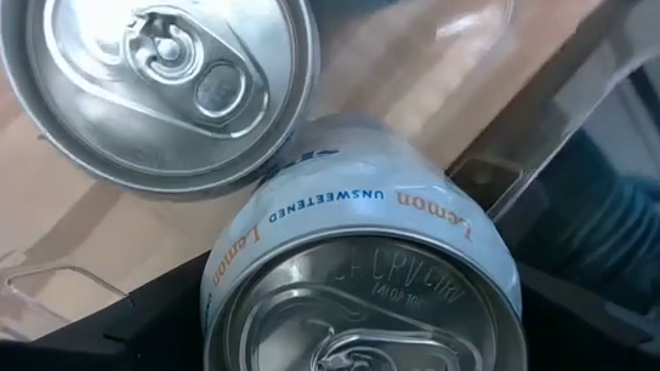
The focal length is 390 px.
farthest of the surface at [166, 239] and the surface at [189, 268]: The surface at [166, 239]
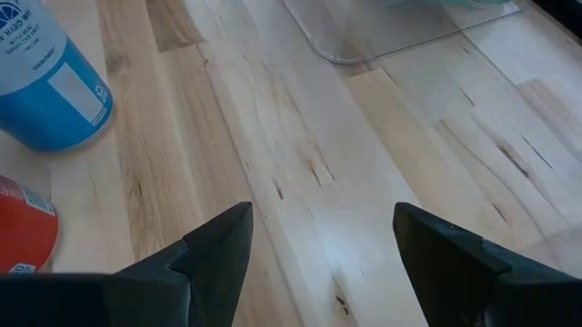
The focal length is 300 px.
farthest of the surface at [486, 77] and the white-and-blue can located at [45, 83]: The surface at [486, 77]
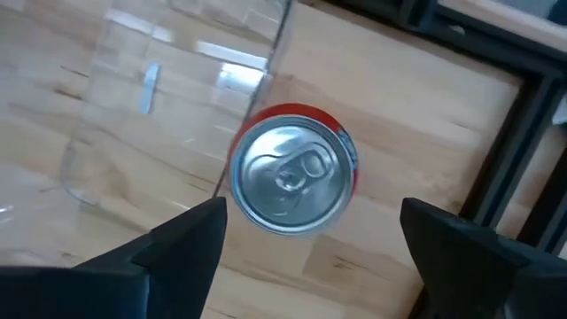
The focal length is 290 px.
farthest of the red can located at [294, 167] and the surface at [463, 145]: The surface at [463, 145]
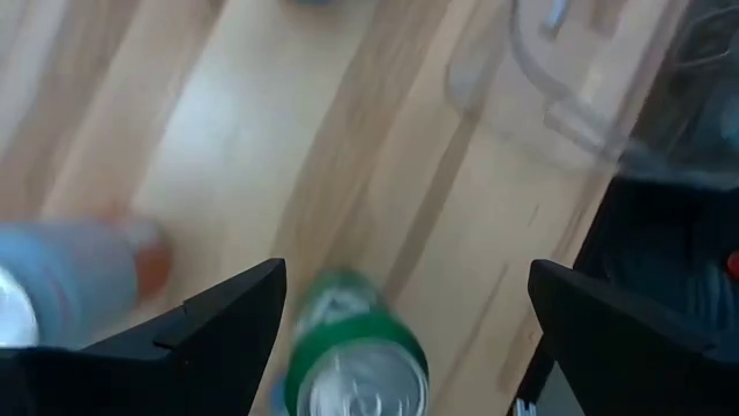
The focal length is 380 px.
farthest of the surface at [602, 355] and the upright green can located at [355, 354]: The upright green can located at [355, 354]
